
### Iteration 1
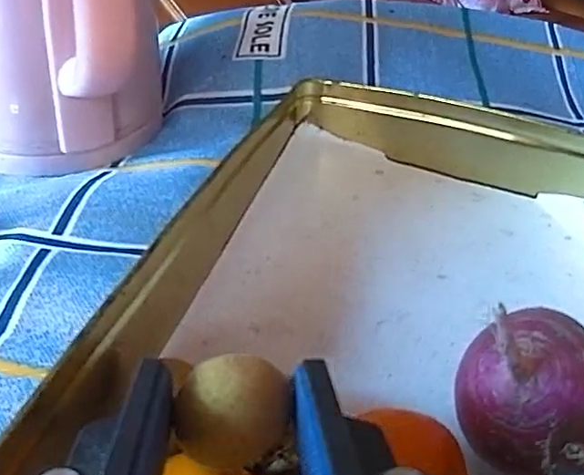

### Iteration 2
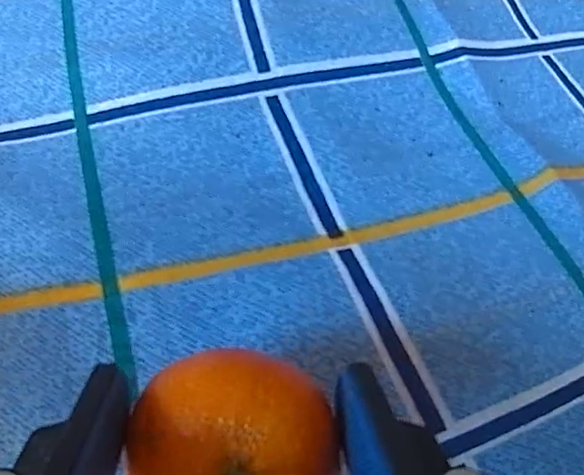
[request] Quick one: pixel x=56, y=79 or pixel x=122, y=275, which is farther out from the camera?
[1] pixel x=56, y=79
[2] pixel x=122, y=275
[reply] [1]
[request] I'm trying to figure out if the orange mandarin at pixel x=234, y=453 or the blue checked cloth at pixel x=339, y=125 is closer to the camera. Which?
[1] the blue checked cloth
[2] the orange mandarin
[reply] [2]
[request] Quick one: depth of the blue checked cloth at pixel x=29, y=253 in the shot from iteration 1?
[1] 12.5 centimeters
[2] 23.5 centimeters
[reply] [2]
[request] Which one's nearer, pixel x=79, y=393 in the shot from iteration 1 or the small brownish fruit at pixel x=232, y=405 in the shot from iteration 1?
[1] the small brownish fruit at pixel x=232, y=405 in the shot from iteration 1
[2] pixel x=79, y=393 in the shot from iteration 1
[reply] [1]
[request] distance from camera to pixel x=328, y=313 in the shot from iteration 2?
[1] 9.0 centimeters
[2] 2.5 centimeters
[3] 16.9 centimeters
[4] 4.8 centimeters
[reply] [3]
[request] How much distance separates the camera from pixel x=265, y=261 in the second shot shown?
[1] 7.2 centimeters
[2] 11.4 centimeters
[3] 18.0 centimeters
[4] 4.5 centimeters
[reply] [3]
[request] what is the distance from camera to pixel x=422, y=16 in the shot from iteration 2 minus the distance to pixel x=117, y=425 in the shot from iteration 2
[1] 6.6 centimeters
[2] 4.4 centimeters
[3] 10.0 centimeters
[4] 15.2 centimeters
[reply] [4]
